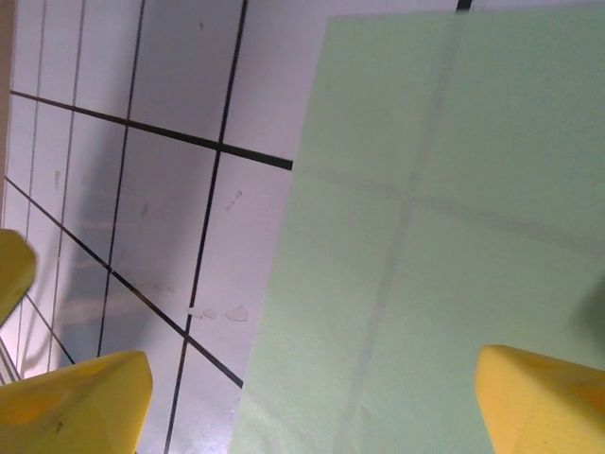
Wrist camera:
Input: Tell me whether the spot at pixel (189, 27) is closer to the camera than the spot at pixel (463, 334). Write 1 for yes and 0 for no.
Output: 0
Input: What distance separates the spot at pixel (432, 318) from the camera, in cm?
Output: 11.2 cm.
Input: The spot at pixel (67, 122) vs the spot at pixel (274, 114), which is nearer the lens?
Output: The spot at pixel (274, 114).
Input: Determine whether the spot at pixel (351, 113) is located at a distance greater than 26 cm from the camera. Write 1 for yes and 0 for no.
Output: 0
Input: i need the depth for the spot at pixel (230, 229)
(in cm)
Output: 17.2 cm.
